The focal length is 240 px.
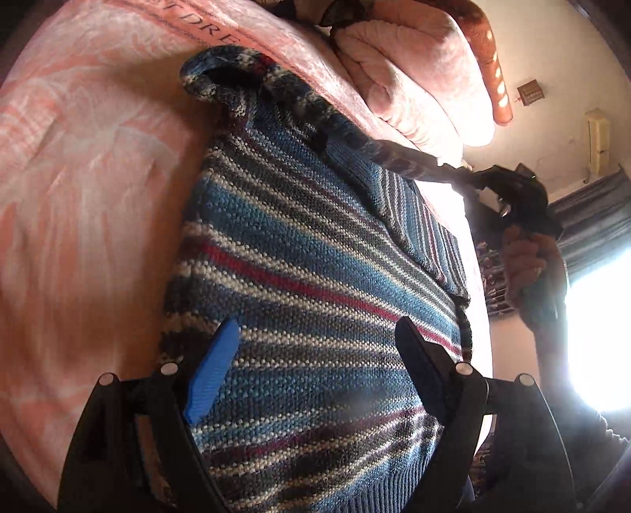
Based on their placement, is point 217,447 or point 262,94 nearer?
point 217,447

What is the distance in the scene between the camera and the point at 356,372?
0.580 ft

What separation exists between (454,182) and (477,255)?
272.0 cm

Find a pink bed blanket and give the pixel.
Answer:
[79,178]

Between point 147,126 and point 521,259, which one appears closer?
point 147,126

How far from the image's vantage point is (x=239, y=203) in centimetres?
15.0

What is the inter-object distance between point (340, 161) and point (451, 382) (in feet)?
0.77

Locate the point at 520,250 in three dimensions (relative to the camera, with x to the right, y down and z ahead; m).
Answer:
(0.232, -0.011, 0.204)

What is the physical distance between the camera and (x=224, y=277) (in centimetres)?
12.7

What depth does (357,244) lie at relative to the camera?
23.3 cm

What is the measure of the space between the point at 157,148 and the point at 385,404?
0.27 meters

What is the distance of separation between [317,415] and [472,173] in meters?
0.30

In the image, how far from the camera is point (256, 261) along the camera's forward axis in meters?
0.15

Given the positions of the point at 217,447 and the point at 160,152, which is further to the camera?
the point at 160,152

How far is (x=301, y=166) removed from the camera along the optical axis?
0.685ft

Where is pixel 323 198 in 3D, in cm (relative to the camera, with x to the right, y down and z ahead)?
(0.6, -5.6, 21.7)

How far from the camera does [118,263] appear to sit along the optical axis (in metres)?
0.10

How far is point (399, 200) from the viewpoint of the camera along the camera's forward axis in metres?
0.34
